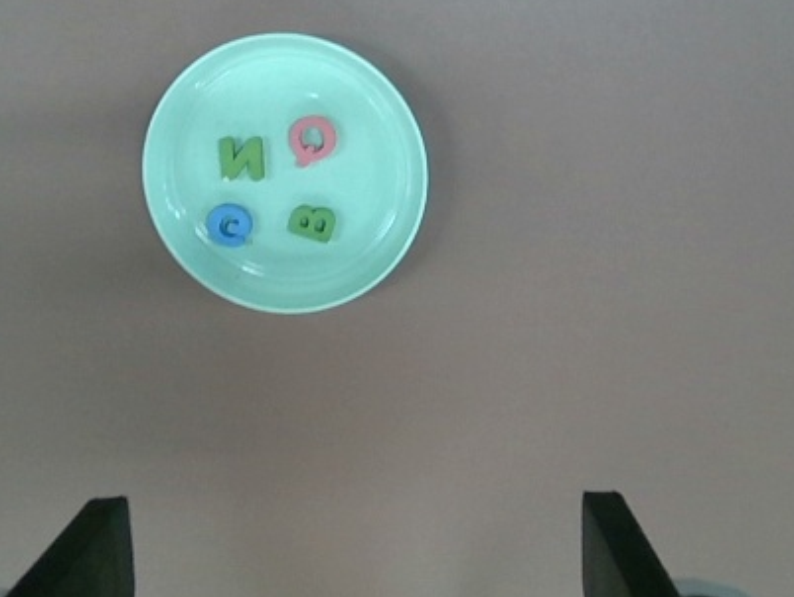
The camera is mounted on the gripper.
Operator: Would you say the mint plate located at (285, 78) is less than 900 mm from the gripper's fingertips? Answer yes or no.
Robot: yes
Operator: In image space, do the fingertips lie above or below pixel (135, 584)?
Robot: above
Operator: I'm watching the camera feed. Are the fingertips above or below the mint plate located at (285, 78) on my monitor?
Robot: below
